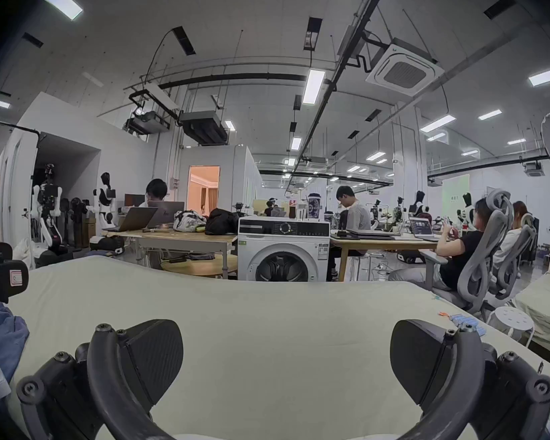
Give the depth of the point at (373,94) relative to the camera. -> 4.95 m
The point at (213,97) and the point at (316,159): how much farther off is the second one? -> 2.16 m
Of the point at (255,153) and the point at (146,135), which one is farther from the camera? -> the point at (255,153)
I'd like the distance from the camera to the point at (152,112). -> 4.01 m
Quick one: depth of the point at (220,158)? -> 6.02 m
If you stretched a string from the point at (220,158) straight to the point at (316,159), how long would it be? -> 4.22 m
